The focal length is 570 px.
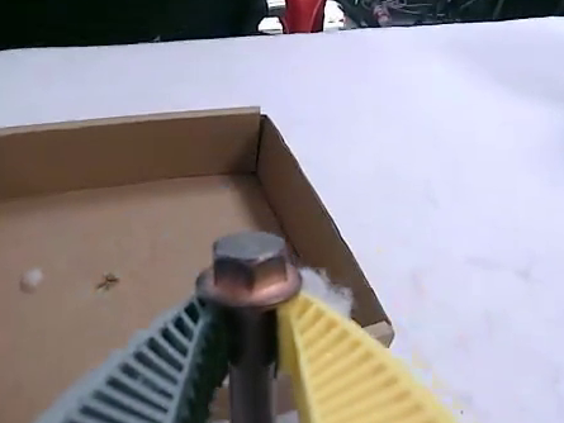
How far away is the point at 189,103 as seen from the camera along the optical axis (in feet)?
1.338

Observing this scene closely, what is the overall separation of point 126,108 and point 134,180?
0.085 meters

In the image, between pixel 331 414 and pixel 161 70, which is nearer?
pixel 331 414

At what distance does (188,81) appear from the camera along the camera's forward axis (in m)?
0.429

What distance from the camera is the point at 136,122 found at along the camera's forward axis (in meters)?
0.294

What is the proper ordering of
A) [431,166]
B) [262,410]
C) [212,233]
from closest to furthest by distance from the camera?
[262,410] < [212,233] < [431,166]

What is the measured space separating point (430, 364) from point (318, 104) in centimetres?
22.8

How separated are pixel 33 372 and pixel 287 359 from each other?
0.162 m

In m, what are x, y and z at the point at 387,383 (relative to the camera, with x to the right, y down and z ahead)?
(0.018, 0.029, 0.098)

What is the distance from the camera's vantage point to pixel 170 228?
308mm

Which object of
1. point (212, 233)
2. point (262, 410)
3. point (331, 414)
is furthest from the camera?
point (212, 233)

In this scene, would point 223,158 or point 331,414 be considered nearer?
point 331,414

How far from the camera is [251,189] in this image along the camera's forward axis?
1.128 ft

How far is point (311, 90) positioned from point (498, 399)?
27.1 cm

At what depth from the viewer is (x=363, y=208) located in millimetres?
367

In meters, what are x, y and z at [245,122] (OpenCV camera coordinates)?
(-0.021, -0.051, 0.321)

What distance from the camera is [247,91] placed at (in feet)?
1.436

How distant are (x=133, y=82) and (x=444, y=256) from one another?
24.6cm

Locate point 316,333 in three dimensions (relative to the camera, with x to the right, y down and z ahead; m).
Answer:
(0.006, 0.023, 0.109)

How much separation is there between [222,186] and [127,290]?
0.093 meters

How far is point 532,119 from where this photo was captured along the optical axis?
1.668 ft

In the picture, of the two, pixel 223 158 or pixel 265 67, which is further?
pixel 265 67

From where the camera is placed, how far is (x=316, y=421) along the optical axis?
0.091 meters
